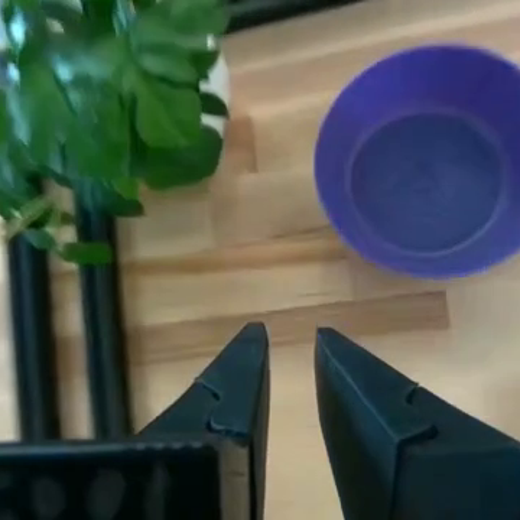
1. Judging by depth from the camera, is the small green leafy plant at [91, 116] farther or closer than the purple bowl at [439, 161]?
Closer
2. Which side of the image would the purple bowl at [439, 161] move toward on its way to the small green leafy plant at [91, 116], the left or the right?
Left
